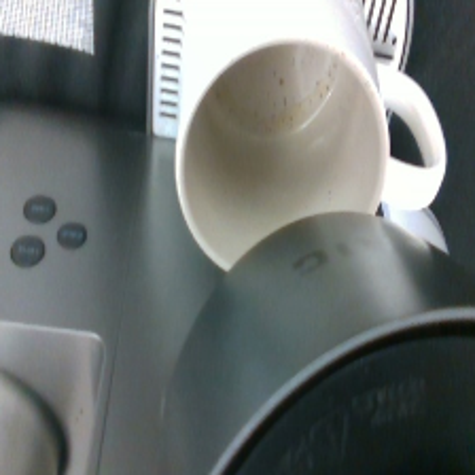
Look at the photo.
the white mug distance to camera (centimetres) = 31
